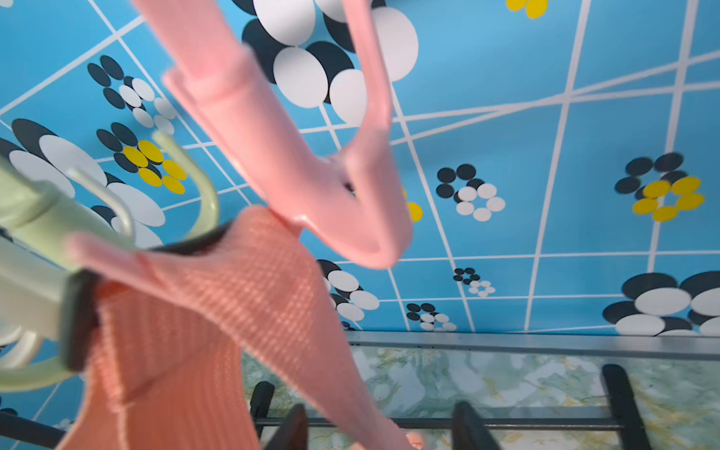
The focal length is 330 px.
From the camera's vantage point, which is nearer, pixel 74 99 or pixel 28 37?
pixel 28 37

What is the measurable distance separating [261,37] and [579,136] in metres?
0.300

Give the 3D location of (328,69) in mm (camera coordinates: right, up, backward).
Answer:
(-28, 134, -308)

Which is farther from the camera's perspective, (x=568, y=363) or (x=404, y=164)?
(x=568, y=363)

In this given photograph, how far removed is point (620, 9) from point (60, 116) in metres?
0.597

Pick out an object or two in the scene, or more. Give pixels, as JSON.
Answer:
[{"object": "pink hook", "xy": [330, 188]}]

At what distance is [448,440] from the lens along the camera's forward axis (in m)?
0.439

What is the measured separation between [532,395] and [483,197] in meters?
0.275

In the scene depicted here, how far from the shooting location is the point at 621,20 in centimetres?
22.8

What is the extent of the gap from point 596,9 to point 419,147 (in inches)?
6.54

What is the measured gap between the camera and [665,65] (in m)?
0.237

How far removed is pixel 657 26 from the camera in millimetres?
224

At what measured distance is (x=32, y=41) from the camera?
36.3 cm

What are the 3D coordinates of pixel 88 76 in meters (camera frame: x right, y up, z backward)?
(-0.301, 0.153, -0.377)

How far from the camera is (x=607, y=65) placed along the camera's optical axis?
248 mm

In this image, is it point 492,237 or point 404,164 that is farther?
point 492,237

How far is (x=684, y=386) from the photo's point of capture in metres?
0.372

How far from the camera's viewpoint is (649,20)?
0.733 feet
